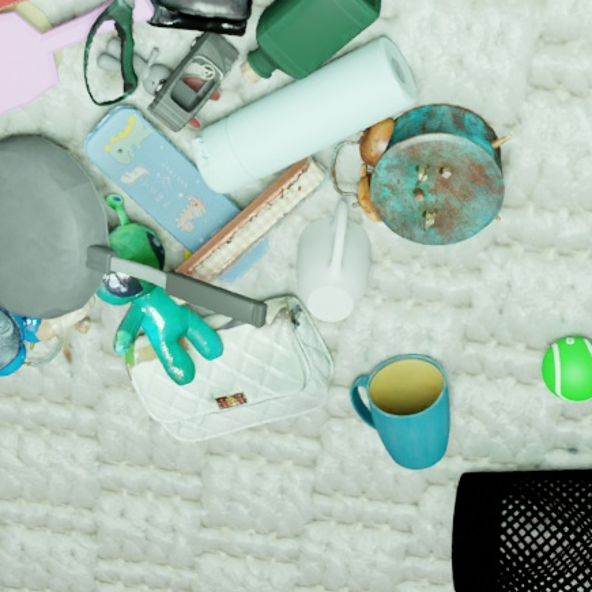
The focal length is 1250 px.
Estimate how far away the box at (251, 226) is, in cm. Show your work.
Edges: (193, 278), (318, 164)
Real size parallel to the image plane ≈ 15.6 cm
Apparent size = √((318 - 193)² + (278 - 164)²) = 169 px
Distance = focal length × real size / apparent size = 1250 × 15.6 / 169 = 115.4 cm
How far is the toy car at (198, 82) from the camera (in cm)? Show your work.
Edges: (226, 37), (162, 126)
Real size parallel to the image plane ≈ 9.5 cm
Apparent size = √((226 - 162)² + (126 - 37)²) = 110 px
Distance = focal length × real size / apparent size = 1250 × 9.5 / 110 = 108.0 cm
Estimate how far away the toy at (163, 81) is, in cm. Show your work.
Edges: (96, 58), (235, 58)
Real size parallel to the image plane ≈ 12.4 cm
Apparent size = 235 - 96 = 139 px
Distance = focal length × real size / apparent size = 1250 × 12.4 / 139 = 111.5 cm
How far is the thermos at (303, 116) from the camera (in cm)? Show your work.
Edges: (197, 167), (409, 65)
Real size parallel to the image plane ≈ 20.8 cm
Apparent size = √((409 - 197)² + (167 - 65)²) = 235 px
Distance = focal length × real size / apparent size = 1250 × 20.8 / 235 = 110.6 cm
